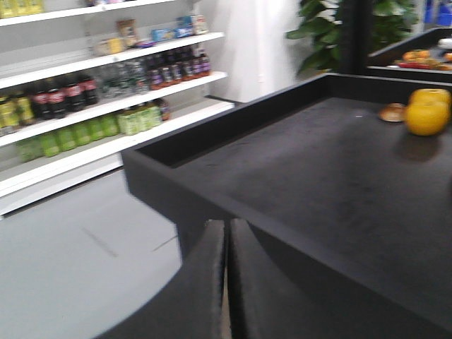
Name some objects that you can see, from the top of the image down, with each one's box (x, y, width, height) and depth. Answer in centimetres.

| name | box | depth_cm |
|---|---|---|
| blue package | [177, 16, 17, 12] | 277.5 |
| blue package | [174, 27, 20, 11] | 270.8 |
| blue package | [151, 28, 23, 14] | 268.0 |
| white shelf | [0, 32, 224, 57] | 199.2 |
| dark soda bottle | [199, 49, 12, 27] | 270.8 |
| clear water bottle | [131, 60, 17, 34] | 245.9 |
| white shelf | [0, 71, 227, 76] | 233.8 |
| dark soda bottle | [78, 73, 21, 32] | 232.8 |
| dark soda bottle | [61, 74, 24, 38] | 226.2 |
| dark soda bottle | [46, 78, 20, 41] | 215.0 |
| dark soda bottle | [30, 81, 24, 38] | 214.8 |
| yellow round fruit | [410, 88, 42, 19] | 81.5 |
| yellow round fruit | [405, 102, 46, 34] | 75.3 |

